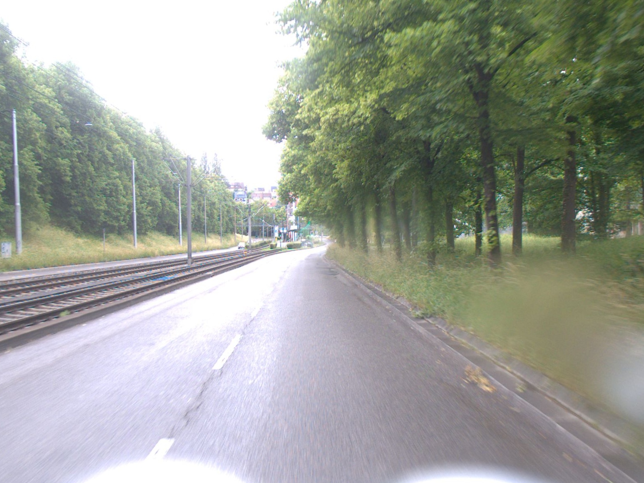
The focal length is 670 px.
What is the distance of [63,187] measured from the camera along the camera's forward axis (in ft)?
212

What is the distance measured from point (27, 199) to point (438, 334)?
48200 millimetres

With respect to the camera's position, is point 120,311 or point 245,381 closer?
point 245,381

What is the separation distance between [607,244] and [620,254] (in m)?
1.67

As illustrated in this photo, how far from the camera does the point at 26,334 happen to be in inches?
398

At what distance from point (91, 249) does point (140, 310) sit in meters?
51.5

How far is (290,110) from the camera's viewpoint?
23.6 metres

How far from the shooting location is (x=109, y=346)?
9.86 m

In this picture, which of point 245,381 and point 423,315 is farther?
point 423,315

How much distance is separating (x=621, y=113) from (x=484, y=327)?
13.1 metres

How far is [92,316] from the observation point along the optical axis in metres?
13.2

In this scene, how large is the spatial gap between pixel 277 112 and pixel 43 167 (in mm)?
43607

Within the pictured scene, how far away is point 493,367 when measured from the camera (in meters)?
7.72

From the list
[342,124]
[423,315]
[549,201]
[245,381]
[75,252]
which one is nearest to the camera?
[245,381]

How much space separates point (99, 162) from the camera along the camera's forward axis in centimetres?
7369

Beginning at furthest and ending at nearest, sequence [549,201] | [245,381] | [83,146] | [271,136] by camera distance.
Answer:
[83,146]
[549,201]
[271,136]
[245,381]

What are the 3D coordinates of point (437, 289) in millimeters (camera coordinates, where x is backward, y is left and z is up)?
(-14235, -2456, -960)

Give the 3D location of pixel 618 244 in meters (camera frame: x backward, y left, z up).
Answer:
(-24.55, -10.83, -0.10)

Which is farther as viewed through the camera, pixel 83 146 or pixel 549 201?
pixel 83 146

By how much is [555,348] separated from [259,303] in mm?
11004

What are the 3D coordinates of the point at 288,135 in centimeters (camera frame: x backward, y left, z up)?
(-2665, 131, 401)

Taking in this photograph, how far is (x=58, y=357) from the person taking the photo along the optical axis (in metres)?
8.81

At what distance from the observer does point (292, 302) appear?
57.3ft
